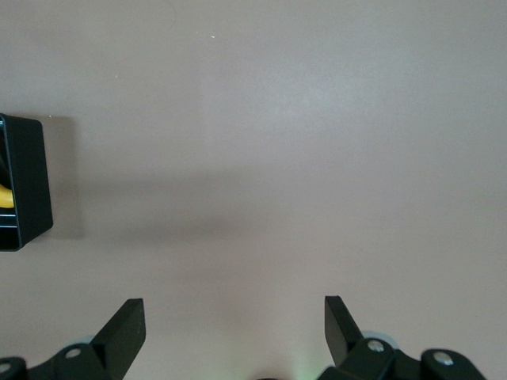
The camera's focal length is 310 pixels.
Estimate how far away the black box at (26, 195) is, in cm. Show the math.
Actual span ≈ 22.5 cm
Edge pixels: (26, 119), (26, 242)
Span in the image = 242 - 119 = 123 px
Distance from the camera = focal length · actual span / span in the image = 310 · 22.5 / 123 = 56.7 cm
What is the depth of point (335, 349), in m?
0.13
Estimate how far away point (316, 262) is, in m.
0.65
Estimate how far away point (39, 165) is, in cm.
58.5
